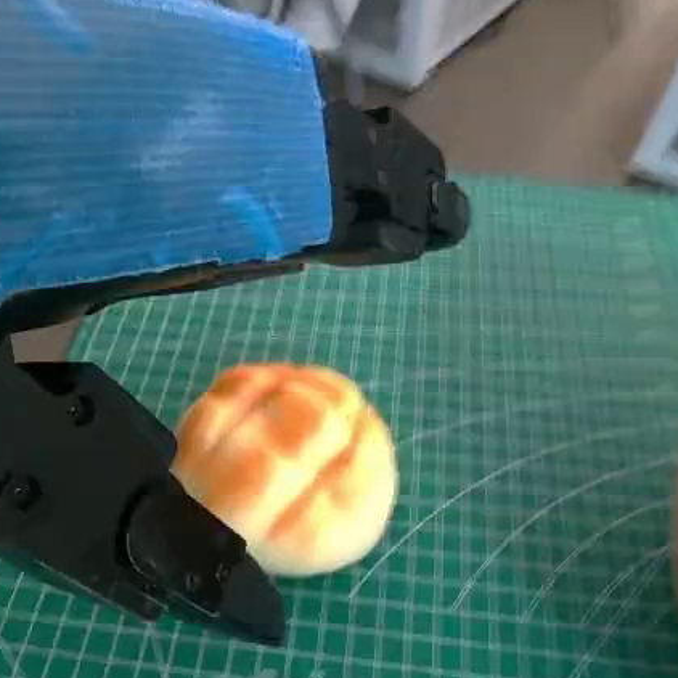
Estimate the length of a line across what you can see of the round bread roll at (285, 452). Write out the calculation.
Actual span: about 7.8 cm
Endpoints: (215, 382), (375, 542)
Apparent span = sqrt((375 - 215)^2 + (542 - 382)^2) = 226 px
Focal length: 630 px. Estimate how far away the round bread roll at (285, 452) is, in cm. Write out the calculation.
Depth = focal length * actual span / apparent span = 630 * 7.8 / 226 = 21.7 cm
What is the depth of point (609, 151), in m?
1.420
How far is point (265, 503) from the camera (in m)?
0.195
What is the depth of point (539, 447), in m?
0.251
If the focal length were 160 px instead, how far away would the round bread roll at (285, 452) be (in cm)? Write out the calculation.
Depth = focal length * actual span / apparent span = 160 * 7.8 / 226 = 5.5 cm
